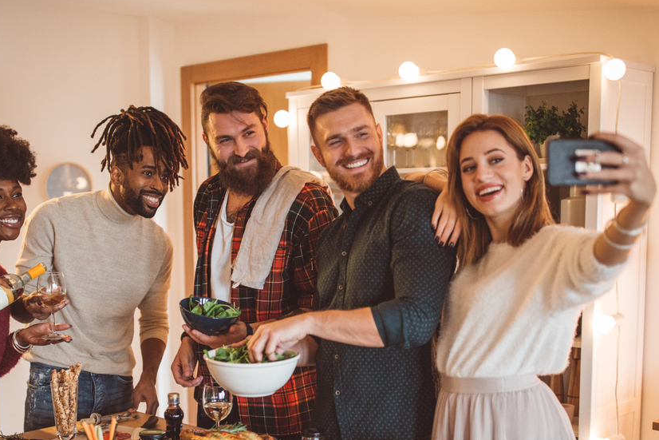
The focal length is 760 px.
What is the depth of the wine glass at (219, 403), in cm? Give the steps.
Opposite edges: (218, 385), (218, 428)
Physical span ≈ 11.2 cm
Span in pixels = 428 − 385 = 43 px
Distance from the camera = focal length × physical span / span in pixels = 760 × 11.2 / 43 = 198.0 cm
